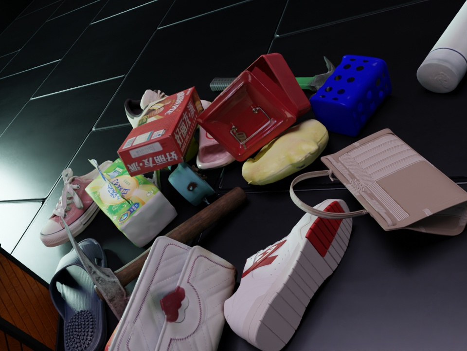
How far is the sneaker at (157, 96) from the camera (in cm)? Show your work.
Edge pixels: (130, 124), (211, 102)
True size across the view: about 19.7 cm
Size in the image = sqrt((211 - 130)^2 + (124 - 102)^2) = 84 px
Focal length: about 450 px
Depth = focal length * true size / size in the image = 450 * 19.7 / 84 = 105.5 cm
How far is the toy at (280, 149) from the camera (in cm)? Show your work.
Edge pixels: (247, 182), (325, 128)
True size across the view: about 16.6 cm
Size in the image = sqrt((325 - 247)^2 + (182 - 128)^2) = 95 px
Depth = focal length * true size / size in the image = 450 * 16.6 / 95 = 78.6 cm
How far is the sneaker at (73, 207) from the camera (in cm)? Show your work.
Edge pixels: (94, 167), (68, 241)
True size across the view: about 17.3 cm
Size in the image = sqrt((94 - 68)^2 + (241 - 167)^2) = 78 px
Depth = focal length * true size / size in the image = 450 * 17.3 / 78 = 99.8 cm
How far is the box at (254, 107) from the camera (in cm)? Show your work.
Edge pixels: (216, 141), (292, 72)
True size across the view: about 18.6 cm
Size in the image = sqrt((292 - 216)^2 + (141 - 72)^2) = 103 px
Depth = focal length * true size / size in the image = 450 * 18.6 / 103 = 81.3 cm
